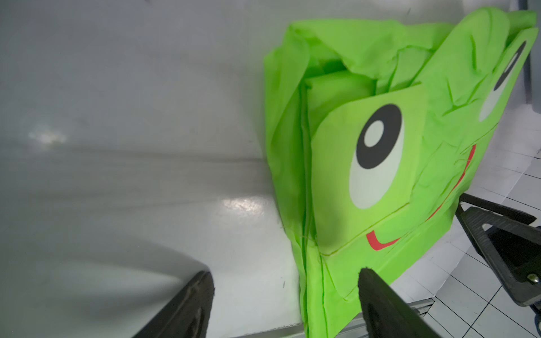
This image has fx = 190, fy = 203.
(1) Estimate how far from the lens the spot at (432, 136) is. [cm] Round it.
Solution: 13
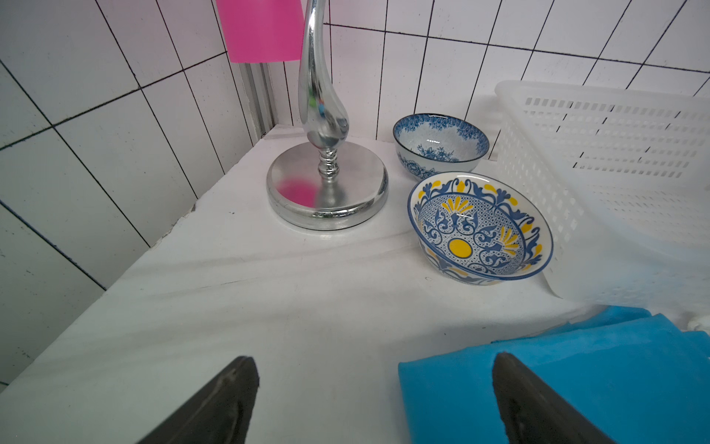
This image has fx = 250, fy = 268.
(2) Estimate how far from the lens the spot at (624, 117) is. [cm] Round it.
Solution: 34
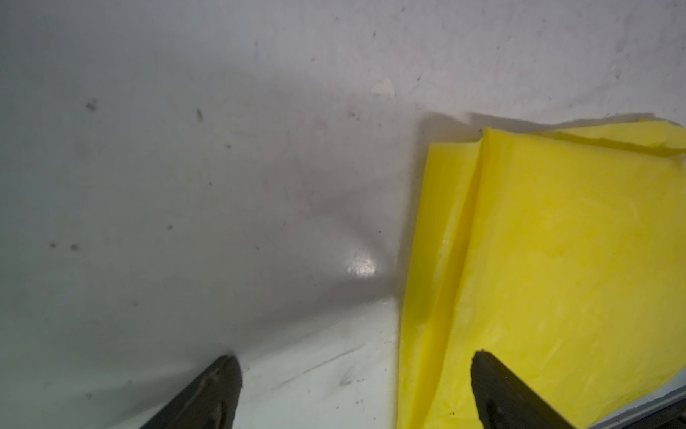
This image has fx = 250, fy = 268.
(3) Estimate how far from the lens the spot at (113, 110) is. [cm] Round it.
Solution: 6
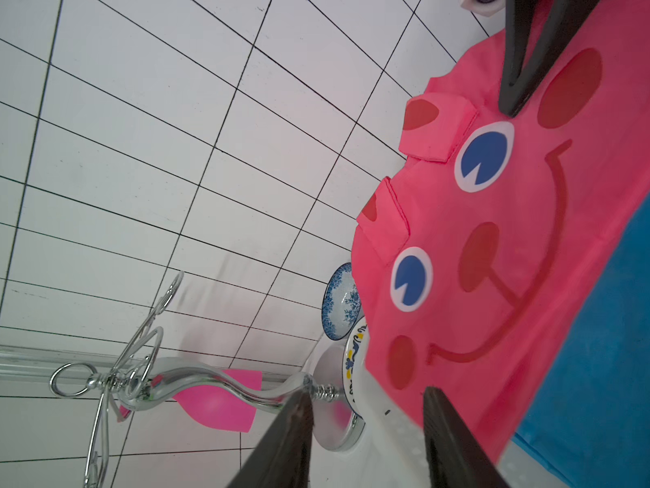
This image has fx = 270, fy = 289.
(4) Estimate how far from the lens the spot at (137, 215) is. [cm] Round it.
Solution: 38
